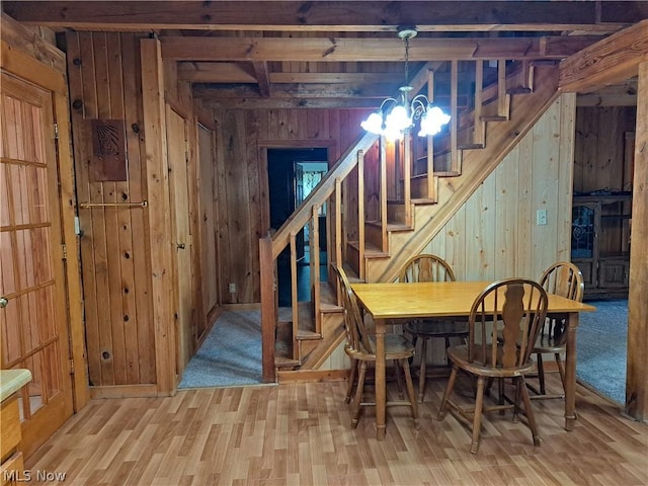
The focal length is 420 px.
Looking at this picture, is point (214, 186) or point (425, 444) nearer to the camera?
point (425, 444)

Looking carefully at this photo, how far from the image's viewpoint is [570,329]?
2.46 m

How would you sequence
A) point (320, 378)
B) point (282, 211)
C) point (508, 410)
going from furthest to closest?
point (282, 211) > point (320, 378) > point (508, 410)

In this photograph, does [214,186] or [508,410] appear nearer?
[508,410]

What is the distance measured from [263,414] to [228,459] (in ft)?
1.62

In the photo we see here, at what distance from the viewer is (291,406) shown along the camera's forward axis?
2.82 m

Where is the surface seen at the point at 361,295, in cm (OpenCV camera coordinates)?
(25, 34, 274)

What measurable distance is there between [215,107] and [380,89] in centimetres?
184

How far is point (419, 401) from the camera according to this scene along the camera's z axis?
113 inches

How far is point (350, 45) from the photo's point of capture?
303 centimetres

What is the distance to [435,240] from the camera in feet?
10.6

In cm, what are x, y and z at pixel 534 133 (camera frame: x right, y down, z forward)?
(161, -84, 324)

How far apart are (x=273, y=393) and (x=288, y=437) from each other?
0.61m

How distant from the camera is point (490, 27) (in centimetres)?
253

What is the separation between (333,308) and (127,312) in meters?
1.47

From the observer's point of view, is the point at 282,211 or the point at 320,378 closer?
the point at 320,378

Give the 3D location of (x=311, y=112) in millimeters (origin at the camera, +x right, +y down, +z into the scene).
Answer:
(-155, -1597, 5188)

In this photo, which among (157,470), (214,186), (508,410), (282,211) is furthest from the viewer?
(282,211)

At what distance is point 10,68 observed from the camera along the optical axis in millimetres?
2189

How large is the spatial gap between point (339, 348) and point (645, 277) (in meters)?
2.01

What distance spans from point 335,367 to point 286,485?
1249mm

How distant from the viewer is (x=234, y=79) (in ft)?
12.2

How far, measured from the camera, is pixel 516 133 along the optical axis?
127 inches
